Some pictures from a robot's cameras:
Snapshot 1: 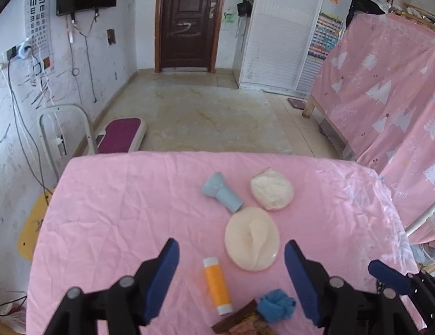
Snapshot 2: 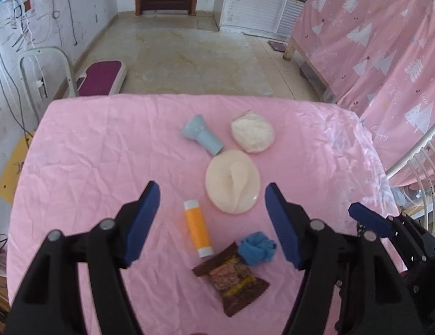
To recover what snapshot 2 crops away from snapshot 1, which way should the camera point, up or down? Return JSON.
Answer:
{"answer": "up"}
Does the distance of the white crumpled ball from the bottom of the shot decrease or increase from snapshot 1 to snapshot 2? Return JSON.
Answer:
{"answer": "increase"}
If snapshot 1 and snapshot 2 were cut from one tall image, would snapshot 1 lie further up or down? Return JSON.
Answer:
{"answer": "up"}
